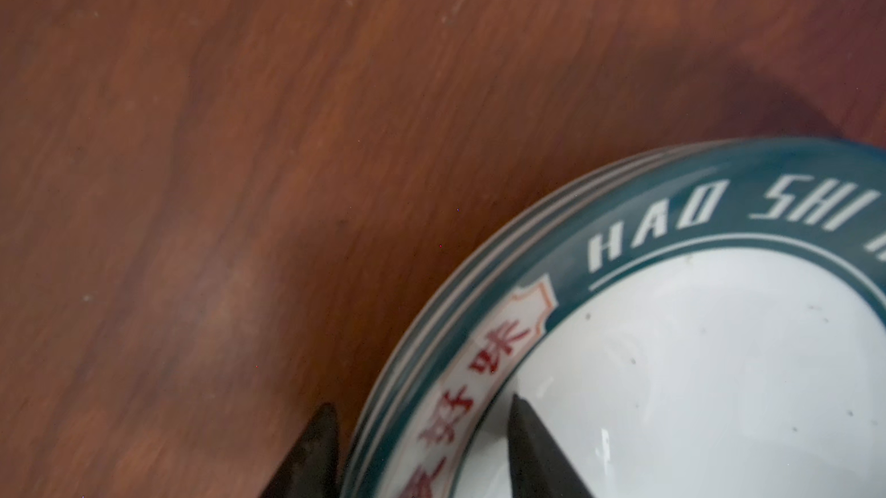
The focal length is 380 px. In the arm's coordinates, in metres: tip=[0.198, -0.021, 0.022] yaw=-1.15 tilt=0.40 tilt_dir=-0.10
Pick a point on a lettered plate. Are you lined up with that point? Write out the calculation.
Lettered plate: at (726, 309)
Going straight down, the gripper lands at: (422, 423)
Error right in the image ≈ 0.082 m
Error up in the image ≈ 0.021 m
Image right, in the arm's axes = (cos(yaw), sin(yaw)) = (cos(-1.15), sin(-1.15)) = (0.408, -0.913)
Image up, in the arm's axes = (-sin(yaw), cos(yaw)) = (0.913, 0.408)
Move = error right × image right + error up × image up = 0.082 × (0.408, -0.913) + 0.021 × (0.913, 0.408) = (0.053, -0.066) m
Goal = tip + move = (0.198, -0.021) + (0.053, -0.066) = (0.251, -0.087) m
Distance to move = √(0.053² + (-0.066)²) = 0.085 m
Lined up (within 0.02 m)? 0.085 ≥ 0.02, so no
